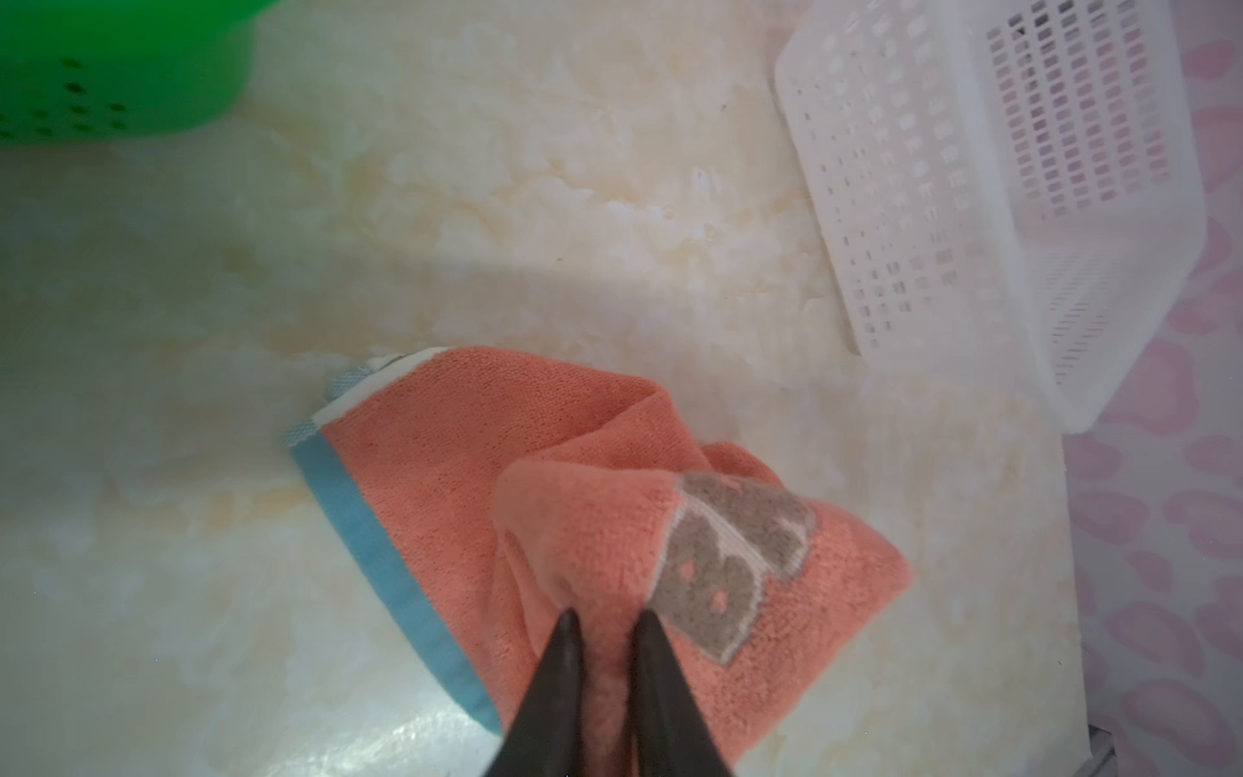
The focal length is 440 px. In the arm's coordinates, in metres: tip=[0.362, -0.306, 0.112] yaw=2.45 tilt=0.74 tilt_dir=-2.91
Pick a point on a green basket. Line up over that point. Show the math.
Green basket: pixel (110, 68)
Going straight down, the gripper lands at: (602, 639)
Offset right in the image ≈ -0.101 m
Offset up in the image ≈ 0.120 m
Image right, in the arm's axes = (cos(yaw), sin(yaw)) = (cos(2.45), sin(2.45)) = (-0.770, 0.638)
Image up, in the arm's axes = (-sin(yaw), cos(yaw)) = (-0.638, -0.770)
Move = offset right × image right + offset up × image up = -0.101 × (-0.770, 0.638) + 0.120 × (-0.638, -0.770) = (0.001, -0.157) m
Goal = tip + move = (0.362, -0.306) + (0.001, -0.157) = (0.363, -0.463) m
Length of the move = √(0.001² + (-0.157)²) = 0.157 m
Lined up already (within 0.02 m)? 0.157 ≥ 0.02, so no
